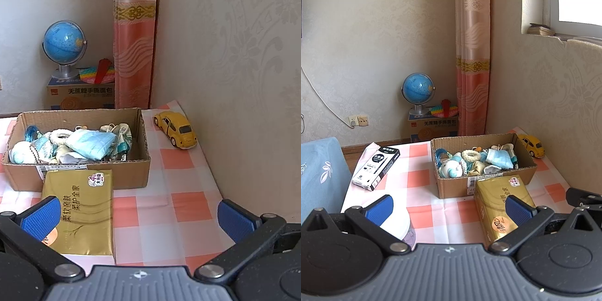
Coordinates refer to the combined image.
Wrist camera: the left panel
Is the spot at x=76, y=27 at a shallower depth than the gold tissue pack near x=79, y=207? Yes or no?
No
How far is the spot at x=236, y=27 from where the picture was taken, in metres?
0.311 metres
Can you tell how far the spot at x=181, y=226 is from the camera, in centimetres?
33.9 centimetres
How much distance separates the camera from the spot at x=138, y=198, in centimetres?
37.4 centimetres
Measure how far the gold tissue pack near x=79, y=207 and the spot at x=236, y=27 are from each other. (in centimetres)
32.9 centimetres
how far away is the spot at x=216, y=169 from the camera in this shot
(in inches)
16.4 inches
